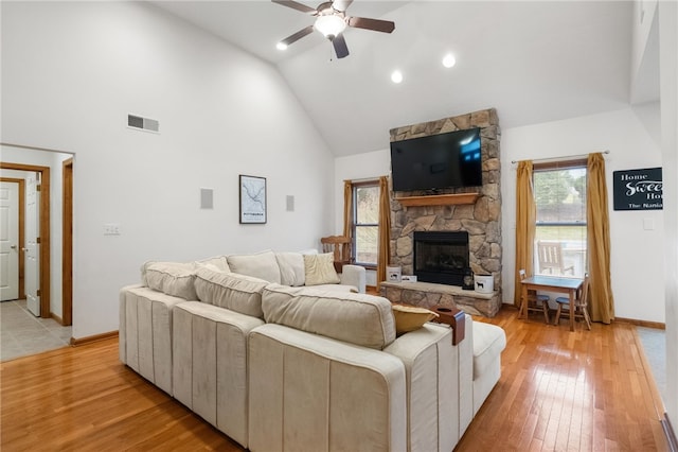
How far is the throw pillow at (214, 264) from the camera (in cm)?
349.8
